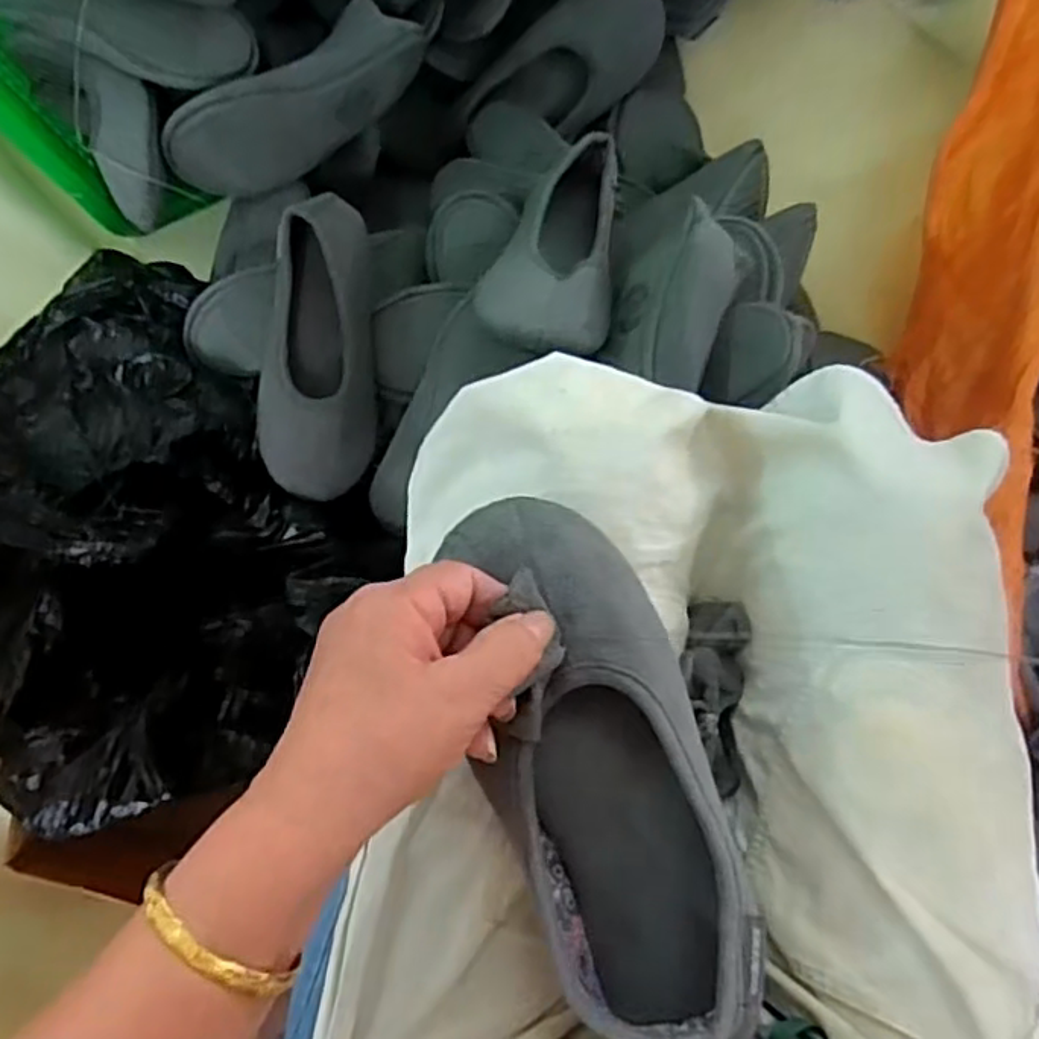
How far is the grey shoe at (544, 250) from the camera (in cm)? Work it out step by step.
Opposite edges: (593, 131), (582, 357)
Physical span across the line of sight ≈ 16.5 cm
Span in pixels = √((593 − 582)² + (357 − 131)²) = 226 px
Focal length ≈ 860 px
Depth = focal length × physical span / span in pixels = 860 × 16.5 / 226 = 62.8 cm
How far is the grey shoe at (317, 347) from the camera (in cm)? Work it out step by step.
Opposite edges: (317, 195), (317, 500)
Physical span across the line of sight ≈ 24.8 cm
Span in pixels = 500 − 195 = 305 px
Depth = focal length × physical span / span in pixels = 860 × 24.8 / 305 = 69.9 cm
